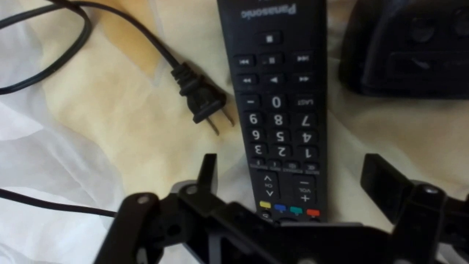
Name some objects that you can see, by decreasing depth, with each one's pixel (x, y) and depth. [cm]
- black power cord: [204, 99]; 16.7 cm
- black remote control: [276, 50]; 12.8 cm
- black plastic device: [417, 48]; 11.8 cm

